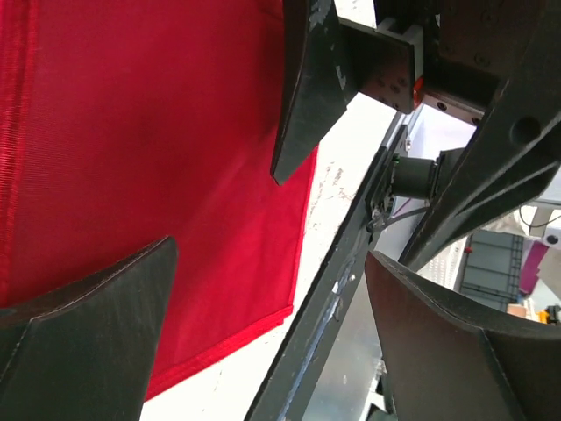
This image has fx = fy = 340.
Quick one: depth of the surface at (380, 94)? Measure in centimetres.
20.0 centimetres
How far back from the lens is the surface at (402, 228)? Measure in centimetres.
73.3 centimetres
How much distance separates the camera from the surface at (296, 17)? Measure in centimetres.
16.0 centimetres
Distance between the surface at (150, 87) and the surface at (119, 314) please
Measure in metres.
0.098 metres
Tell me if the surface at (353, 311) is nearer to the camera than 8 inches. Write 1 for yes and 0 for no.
0
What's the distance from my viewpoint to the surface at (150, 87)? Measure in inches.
5.8 inches
